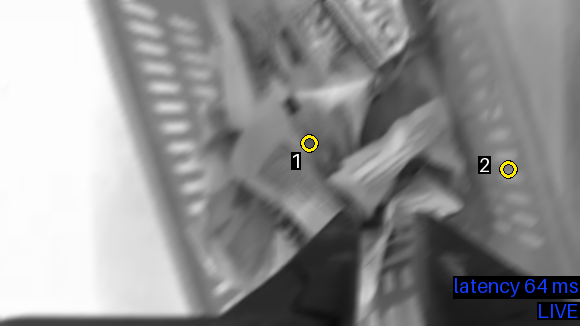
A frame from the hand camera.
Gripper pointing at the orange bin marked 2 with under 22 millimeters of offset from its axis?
No.
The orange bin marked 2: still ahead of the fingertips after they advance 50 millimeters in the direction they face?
No.
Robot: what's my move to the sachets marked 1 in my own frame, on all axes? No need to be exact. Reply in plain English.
Getting the fingertips onto the sachets marked 1 requires moving 24 millimeters left, 11 millimeters up and 40 millimeters forward.
